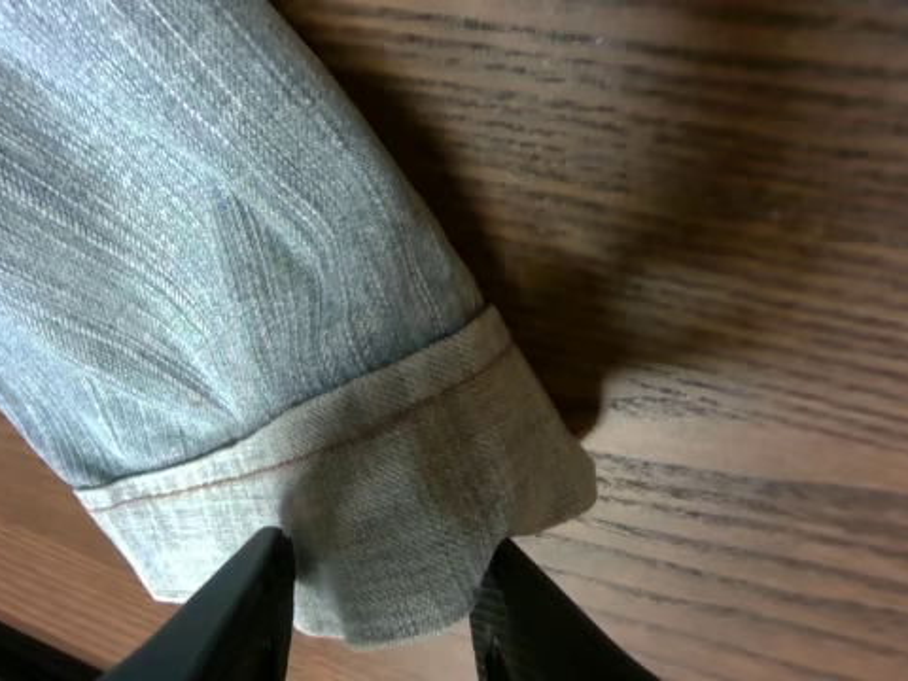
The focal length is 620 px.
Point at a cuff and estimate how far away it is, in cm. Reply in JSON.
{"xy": [424, 464], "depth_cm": 9.6}
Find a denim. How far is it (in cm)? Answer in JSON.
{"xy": [91, 180], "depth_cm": 10.5}
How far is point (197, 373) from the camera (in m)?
0.119
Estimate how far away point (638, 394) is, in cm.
10.5
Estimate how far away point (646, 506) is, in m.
0.116
